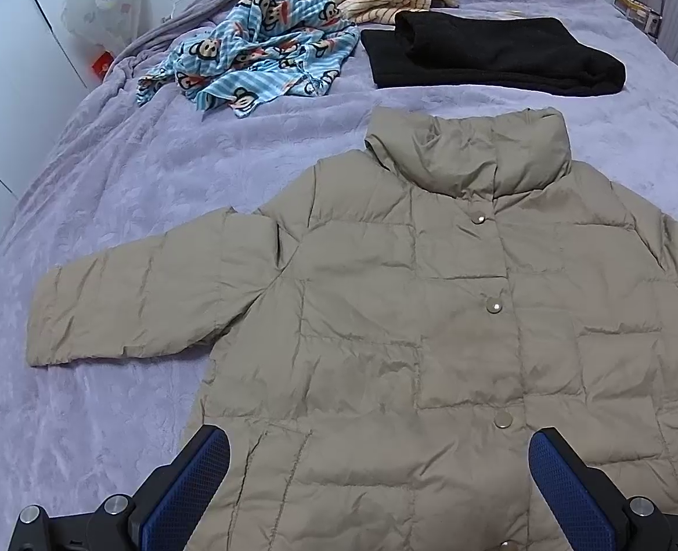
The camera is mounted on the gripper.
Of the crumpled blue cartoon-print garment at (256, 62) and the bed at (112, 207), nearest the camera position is the bed.
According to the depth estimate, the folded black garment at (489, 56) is 503 mm from the camera.
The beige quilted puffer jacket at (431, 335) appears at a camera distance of 282 mm.
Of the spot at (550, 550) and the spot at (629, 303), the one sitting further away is the spot at (629, 303).
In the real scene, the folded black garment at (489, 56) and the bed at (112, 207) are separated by 681 mm, point to point.
